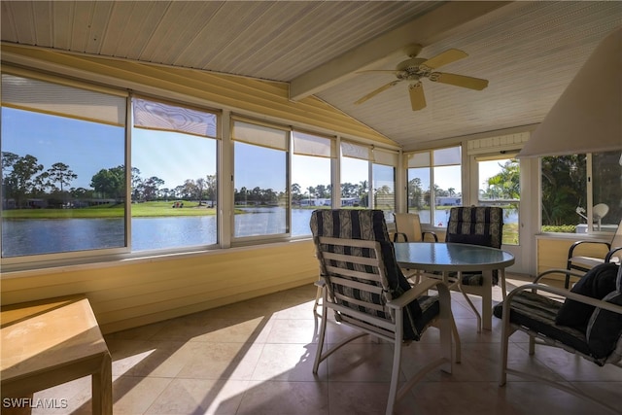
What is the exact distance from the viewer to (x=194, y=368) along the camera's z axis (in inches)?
79.0

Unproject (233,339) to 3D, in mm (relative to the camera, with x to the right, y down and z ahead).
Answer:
(-682, 1166, 2438)

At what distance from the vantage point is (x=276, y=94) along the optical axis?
12.4ft

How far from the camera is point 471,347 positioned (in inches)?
90.4

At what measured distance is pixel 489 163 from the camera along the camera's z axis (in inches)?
191

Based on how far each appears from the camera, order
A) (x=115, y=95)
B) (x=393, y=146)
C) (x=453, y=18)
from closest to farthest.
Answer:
(x=453, y=18) < (x=115, y=95) < (x=393, y=146)

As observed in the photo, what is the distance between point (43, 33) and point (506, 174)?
19.7ft

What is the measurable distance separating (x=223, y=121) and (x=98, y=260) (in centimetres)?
192

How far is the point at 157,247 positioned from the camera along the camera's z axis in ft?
9.48

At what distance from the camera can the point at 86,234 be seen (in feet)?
8.18

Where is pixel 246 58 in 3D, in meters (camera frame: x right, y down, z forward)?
(-0.68, -1.56, 2.90)

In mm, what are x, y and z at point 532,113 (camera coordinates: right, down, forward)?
(3229, -1377, 4035)

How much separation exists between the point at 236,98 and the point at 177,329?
263 centimetres

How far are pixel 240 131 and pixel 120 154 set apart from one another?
133cm

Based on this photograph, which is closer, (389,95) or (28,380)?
(28,380)

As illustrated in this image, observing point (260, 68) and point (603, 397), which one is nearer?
point (603, 397)

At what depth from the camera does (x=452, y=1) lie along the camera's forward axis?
2162mm

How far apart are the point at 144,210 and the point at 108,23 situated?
1.59 m

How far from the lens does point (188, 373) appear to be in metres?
1.95

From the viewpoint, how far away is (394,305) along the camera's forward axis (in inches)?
58.5

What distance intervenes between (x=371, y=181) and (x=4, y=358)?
4.97 m

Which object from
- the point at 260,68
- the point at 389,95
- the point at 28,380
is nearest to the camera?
the point at 28,380
